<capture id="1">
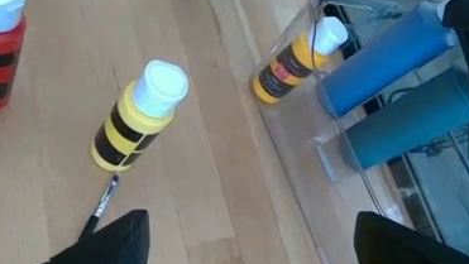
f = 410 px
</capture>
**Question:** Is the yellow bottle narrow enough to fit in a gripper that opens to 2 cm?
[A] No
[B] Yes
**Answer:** A

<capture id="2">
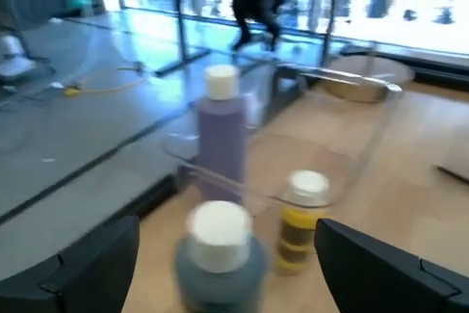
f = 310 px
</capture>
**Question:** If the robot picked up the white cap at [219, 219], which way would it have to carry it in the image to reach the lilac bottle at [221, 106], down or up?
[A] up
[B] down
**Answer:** A

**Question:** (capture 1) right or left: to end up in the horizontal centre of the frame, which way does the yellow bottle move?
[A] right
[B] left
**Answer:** A

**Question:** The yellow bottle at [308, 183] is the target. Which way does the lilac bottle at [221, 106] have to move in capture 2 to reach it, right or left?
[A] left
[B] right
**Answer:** B

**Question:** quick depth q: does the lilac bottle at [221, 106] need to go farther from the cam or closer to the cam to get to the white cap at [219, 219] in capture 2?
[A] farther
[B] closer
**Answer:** B

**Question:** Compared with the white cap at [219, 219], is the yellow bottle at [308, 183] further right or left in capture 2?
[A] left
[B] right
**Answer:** B

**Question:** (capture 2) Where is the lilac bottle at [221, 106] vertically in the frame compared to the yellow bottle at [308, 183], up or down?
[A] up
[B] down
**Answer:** A

